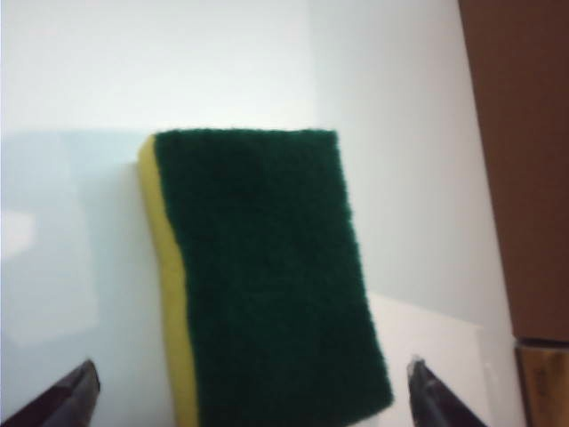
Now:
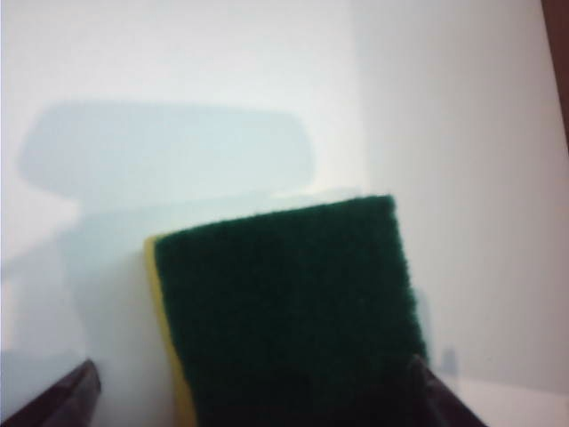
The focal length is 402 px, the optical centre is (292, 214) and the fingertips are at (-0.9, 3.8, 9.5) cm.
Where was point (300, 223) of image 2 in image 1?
[265, 140]
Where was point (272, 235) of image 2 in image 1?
[244, 145]
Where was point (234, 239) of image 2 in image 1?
[214, 143]
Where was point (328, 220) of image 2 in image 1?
[286, 142]
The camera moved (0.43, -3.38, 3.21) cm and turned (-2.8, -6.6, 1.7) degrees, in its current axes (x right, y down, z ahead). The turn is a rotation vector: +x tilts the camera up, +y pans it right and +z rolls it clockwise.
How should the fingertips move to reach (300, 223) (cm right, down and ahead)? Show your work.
Match in image 1: (265, 140)
Lens distortion: small
Without the rotation = (265, 140) rotated by (2.8, 6.6, -1.7) degrees = (309, 120)
Shift in y = 120 - 223 = -103 px
Pixels from centre = 120 - 214 = -94 px
Depth = (focal length * move down - pixels from centre * move ahead) / shift = (402 * (-3.38) - (-94) * 3.21) / (-103) = (-1358.76 - (-301.74)) / (-103) = -1057.02 / (-103) = 10.3 cm
Right of the camera = (x - centre x) * depth / focal length = (300 - 292) * 10.3 / 402 = 0.2 cm
Down from the camera = (y - centre y) * depth / focal length = (223 - 214) * 10.3 / 402 = 0.2 cm
From the fingertips = (right, down, depth) - fingertips = (0.2, 0.2, 10.3) - (-0.9, 3.8, 9.5) = (1.1, -3.6, 0.8) cm
Would the fingertips close on that exact spot? no
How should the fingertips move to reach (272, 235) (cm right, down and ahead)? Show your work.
Match in image 1: (244, 145)
Lens distortion: small
Without the rotation = (244, 145) rotated by (2.8, 6.6, -1.7) degrees = (288, 126)
Shift in y = 126 - 235 = -109 px
Pixels from centre = 126 - 214 = -88 px
Depth = (focal length * move down - pixels from centre * move ahead) / shift = (402 * (-3.38) - (-88) * 3.21) / (-109) = (-1358.76 - (-282.48)) / (-109) = -1076.28 / (-109) = 9.9 cm
Right of the camera = (x - centre x) * depth / focal length = (272 - 292) * 9.9 / 402 = -0.5 cm
Down from the camera = (y - centre y) * depth / focal length = (235 - 214) * 9.9 / 402 = 0.5 cm
From the fingertips = (right, down, depth) - fingertips = (-0.5, 0.5, 9.9) - (-0.9, 3.8, 9.5) = (0.4, -3.3, 0.4) cm
Would the fingertips close on that exact spot? no
